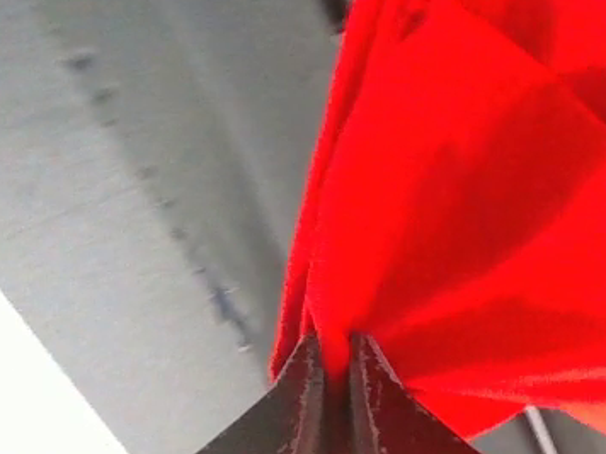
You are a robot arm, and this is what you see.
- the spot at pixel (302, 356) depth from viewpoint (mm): 127
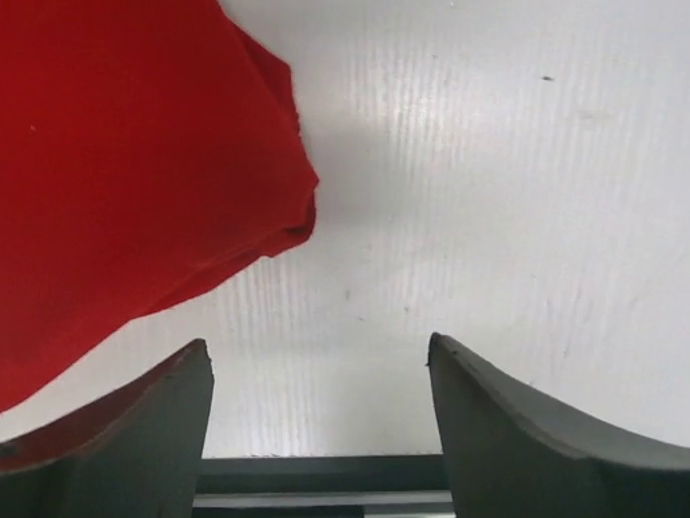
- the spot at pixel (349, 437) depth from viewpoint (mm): 256
